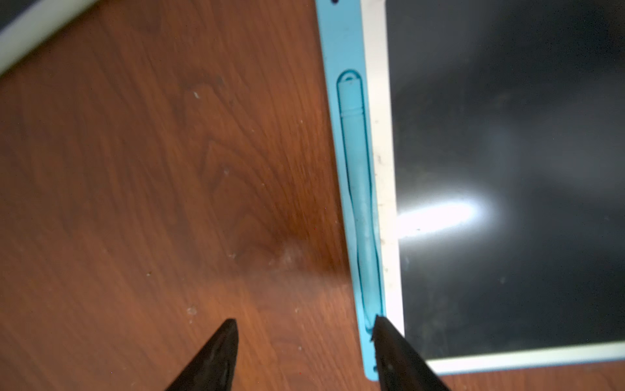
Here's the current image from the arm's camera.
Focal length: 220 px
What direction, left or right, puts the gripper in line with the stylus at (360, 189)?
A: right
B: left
A
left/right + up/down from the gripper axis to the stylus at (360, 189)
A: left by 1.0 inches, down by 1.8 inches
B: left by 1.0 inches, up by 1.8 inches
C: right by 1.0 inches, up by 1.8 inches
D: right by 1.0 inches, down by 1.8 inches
C
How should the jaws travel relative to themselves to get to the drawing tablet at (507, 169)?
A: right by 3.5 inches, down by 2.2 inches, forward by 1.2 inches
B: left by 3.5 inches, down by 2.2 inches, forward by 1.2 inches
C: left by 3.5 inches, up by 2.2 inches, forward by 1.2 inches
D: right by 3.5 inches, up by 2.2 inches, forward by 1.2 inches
D
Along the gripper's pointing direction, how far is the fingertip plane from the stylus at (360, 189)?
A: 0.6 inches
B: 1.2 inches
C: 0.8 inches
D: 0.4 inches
B
